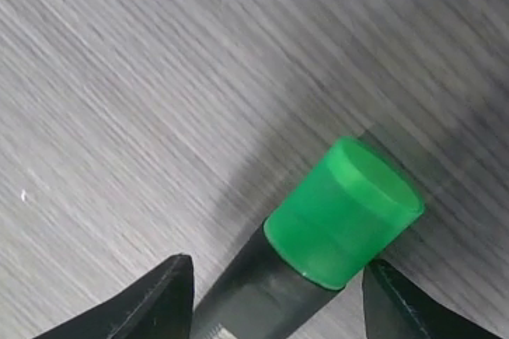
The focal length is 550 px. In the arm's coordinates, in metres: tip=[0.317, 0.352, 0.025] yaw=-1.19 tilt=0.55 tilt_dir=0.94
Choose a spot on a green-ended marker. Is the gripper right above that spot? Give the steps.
Green-ended marker: at (355, 202)
Where the gripper would land: (276, 268)
Gap right in the picture ≈ 0.022 m
Gap up in the picture ≈ 0.027 m
Picture right, in the arm's axes = (cos(yaw), sin(yaw)) = (cos(-1.19), sin(-1.19)) = (0.372, -0.928)
Picture up, in the arm's axes = (-sin(yaw), cos(yaw)) = (0.928, 0.372)
Move = gap right × picture right + gap up × picture up = 0.022 × (0.372, -0.928) + 0.027 × (0.928, 0.372) = (0.033, -0.010) m
Goal = tip + move = (0.317, 0.352) + (0.033, -0.010) = (0.350, 0.342) m
Length of the move = √(0.033² + (-0.010)²) = 0.034 m
Lined up (within 0.02 m)? 0.034 ≥ 0.02, so no
